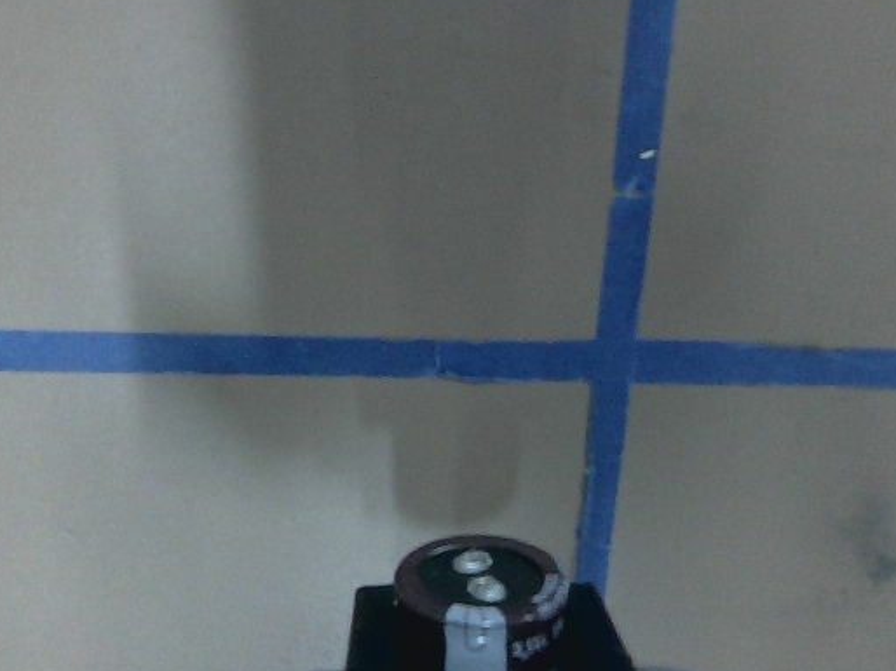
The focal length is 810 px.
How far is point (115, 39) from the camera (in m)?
0.17
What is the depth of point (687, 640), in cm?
21.5
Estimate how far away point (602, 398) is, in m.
0.19
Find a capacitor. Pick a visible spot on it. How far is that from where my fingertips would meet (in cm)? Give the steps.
Where the fingertips would meet: pixel (473, 635), depth ~ 16.0 cm
Capacitor: pixel (478, 596), depth ~ 13.5 cm
Forward = object depth - fingertip depth = 13.5 - 16.0 = -2.5 cm
Right of the fingertips ~ -0.1 cm
Down from the fingertips ~ -1.6 cm
Straight-line distance = sqrt(forward**2 + right**2 + down**2) = sqrt((-2.5)**2 + (-0.1)**2 + (-1.6)**2) = 3.0 cm
